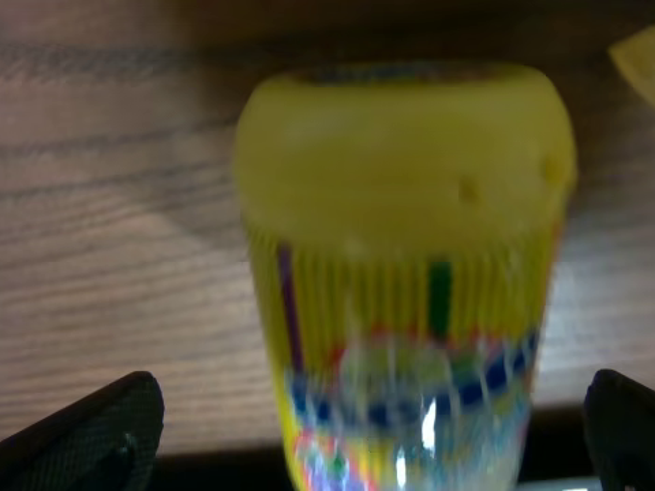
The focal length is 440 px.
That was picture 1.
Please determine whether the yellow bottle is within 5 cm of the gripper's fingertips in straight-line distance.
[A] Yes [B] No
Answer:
B
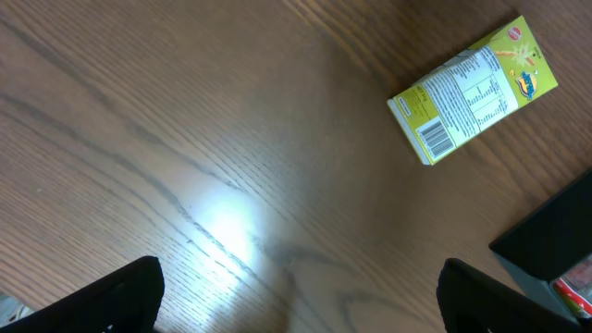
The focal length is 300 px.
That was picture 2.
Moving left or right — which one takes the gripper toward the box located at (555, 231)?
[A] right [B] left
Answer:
A
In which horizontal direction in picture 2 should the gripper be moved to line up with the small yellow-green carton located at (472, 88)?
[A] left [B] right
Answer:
B
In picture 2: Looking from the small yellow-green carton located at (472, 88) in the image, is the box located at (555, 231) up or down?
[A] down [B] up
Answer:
A
